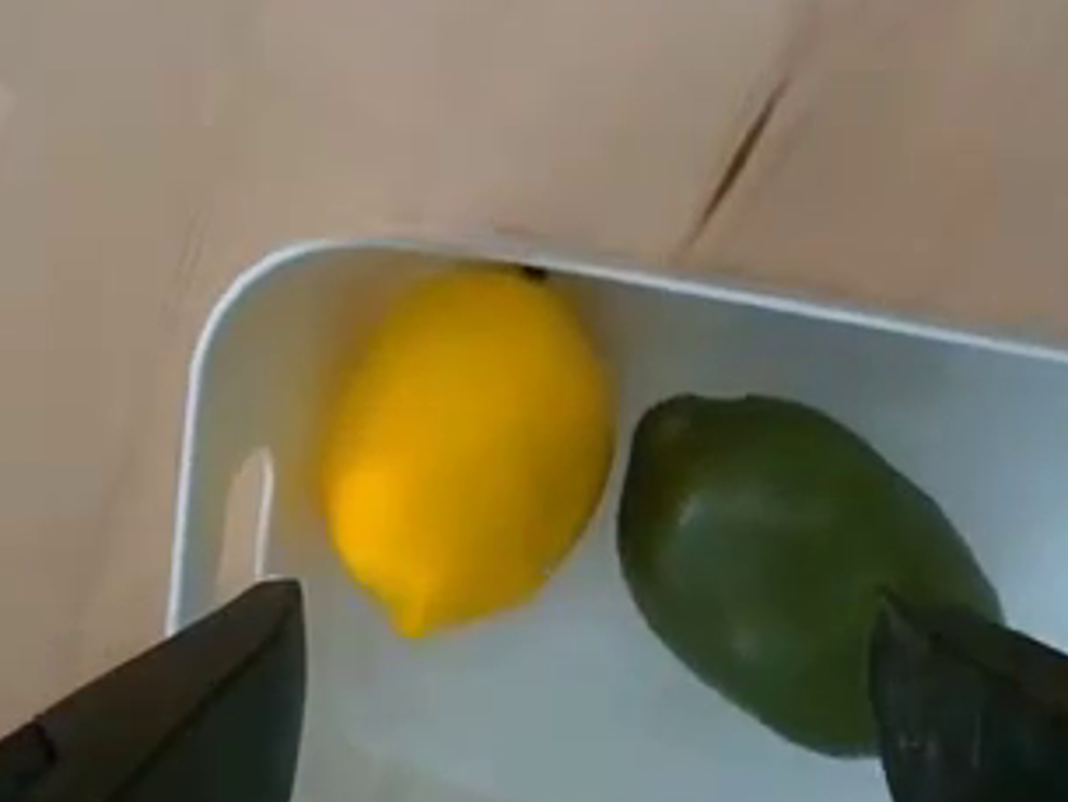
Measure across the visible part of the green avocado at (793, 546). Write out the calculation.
Real span ~ 4.7 cm
Endpoints: (684, 665), (876, 456)
Apparent span = sqrt((876 - 684)**2 + (665 - 456)**2) = 284 px
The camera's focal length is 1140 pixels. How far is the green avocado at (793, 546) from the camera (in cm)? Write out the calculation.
Depth = focal length * real span / apparent span = 1140 * 4.7 / 284 = 18.9 cm
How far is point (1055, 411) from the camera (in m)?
0.215
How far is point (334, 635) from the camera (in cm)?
25.2
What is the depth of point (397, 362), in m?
0.189
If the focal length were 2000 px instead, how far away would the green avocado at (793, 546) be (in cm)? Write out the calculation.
Depth = focal length * real span / apparent span = 2000 * 4.7 / 284 = 33.1 cm
